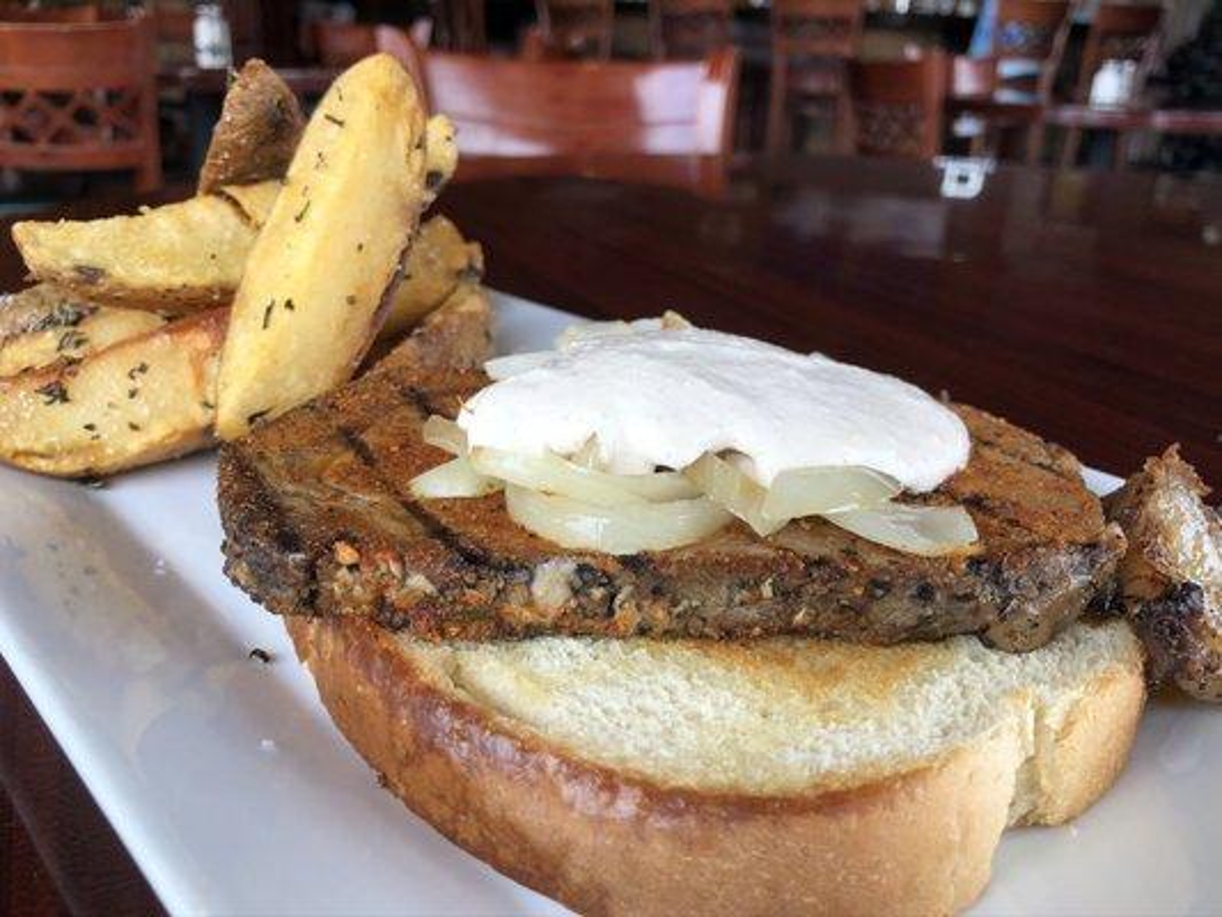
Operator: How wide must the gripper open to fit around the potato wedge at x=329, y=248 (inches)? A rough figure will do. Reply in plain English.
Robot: Best guess: 1 in.
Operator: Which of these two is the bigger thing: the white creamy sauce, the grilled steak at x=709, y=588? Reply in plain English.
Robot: The grilled steak is bigger.
